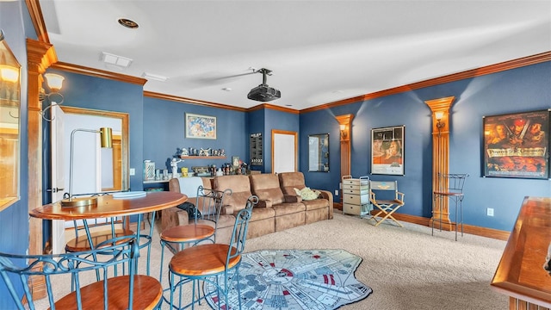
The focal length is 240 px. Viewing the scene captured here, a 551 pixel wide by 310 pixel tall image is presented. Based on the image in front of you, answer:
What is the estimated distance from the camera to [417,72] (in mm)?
3971

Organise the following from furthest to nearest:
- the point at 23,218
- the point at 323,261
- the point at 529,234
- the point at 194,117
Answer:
the point at 194,117
the point at 323,261
the point at 23,218
the point at 529,234

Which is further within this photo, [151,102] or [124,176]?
[151,102]

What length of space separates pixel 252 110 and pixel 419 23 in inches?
185

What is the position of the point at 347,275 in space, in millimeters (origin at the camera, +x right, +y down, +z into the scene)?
(770, 1287, 2602)

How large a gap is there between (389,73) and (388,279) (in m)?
3.10

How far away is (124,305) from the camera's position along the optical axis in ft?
3.49

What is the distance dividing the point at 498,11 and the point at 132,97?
16.4 feet

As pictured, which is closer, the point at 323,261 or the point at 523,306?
the point at 523,306

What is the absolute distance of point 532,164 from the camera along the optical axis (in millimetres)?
3408

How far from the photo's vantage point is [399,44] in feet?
9.71

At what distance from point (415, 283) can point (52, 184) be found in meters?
4.14

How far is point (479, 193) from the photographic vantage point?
3867 millimetres

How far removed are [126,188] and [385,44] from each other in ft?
14.6

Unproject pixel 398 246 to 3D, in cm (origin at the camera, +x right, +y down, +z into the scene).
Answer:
(173, 129, 342)

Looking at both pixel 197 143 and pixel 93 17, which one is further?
pixel 197 143

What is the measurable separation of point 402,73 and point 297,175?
2.78 metres

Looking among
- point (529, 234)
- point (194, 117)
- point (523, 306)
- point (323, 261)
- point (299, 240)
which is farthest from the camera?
point (194, 117)

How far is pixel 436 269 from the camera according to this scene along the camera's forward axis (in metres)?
2.71

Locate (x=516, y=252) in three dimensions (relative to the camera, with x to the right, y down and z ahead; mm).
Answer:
(1038, 420, 1043)

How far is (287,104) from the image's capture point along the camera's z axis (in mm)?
6309

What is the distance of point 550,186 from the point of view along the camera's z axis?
10.8 feet

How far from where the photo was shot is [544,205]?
2.21 m
